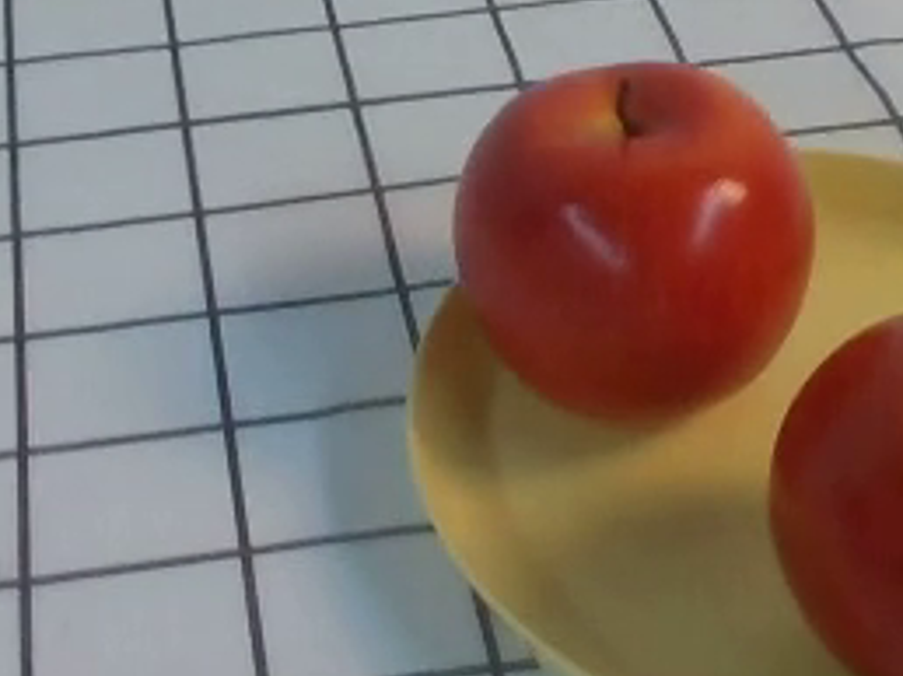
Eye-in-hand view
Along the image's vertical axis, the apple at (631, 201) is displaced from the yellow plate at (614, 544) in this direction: up.
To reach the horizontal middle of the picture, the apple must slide left.
